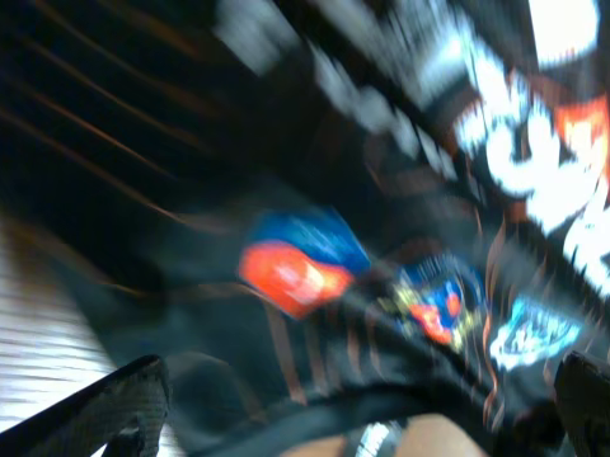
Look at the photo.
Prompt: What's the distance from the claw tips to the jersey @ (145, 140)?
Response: about 8.4 cm

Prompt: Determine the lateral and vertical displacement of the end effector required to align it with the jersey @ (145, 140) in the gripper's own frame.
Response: left: 5.9 cm / up: 4.5 cm

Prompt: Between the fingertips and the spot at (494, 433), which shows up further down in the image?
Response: the spot at (494, 433)

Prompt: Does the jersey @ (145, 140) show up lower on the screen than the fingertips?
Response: no

